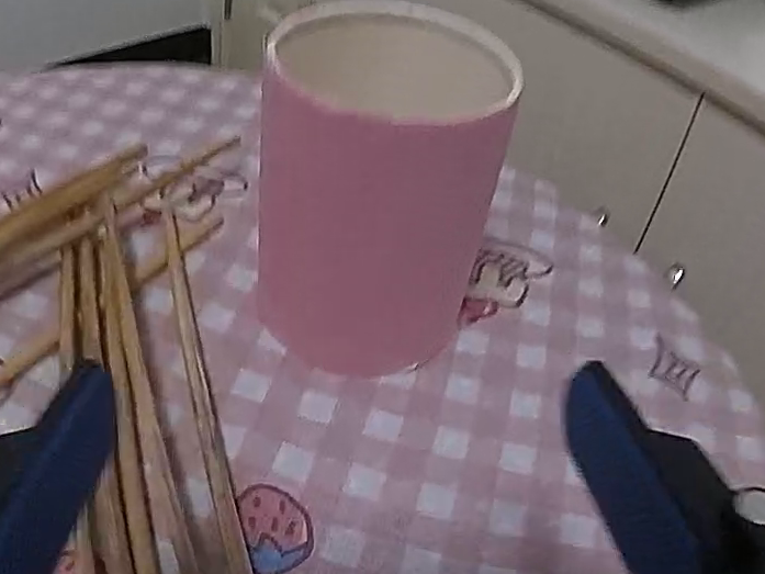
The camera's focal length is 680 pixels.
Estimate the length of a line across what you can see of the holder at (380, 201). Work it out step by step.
Actual span ≈ 13.3 cm
Opposite edges: (355, 375), (401, 3)
Span in pixels = √((401 - 355)² + (375 - 3)²) = 375 px
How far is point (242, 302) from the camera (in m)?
0.264
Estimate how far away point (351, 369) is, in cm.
23.8
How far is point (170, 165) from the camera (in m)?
0.332
